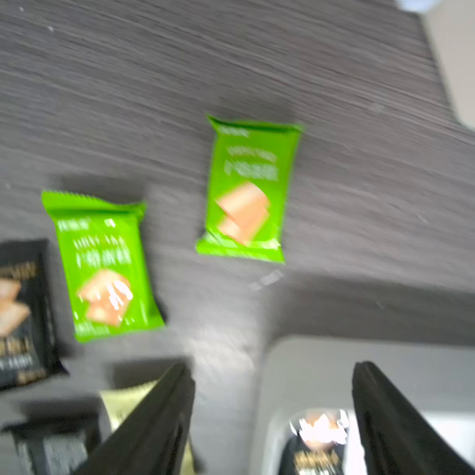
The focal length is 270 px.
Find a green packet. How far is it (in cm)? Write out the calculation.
Position in the image: (114, 307)
Opposite edges: (93, 197), (119, 334)
Size in the image = sqrt((119 - 93)^2 + (334 - 197)^2) = 139 px
Real size: about 7.6 cm
Distance from the camera = focal length * real size / size in the image = 270 * 7.6 / 139 = 14.8 cm
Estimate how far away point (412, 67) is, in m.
0.161
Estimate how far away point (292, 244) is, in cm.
17.2
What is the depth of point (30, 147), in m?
0.146
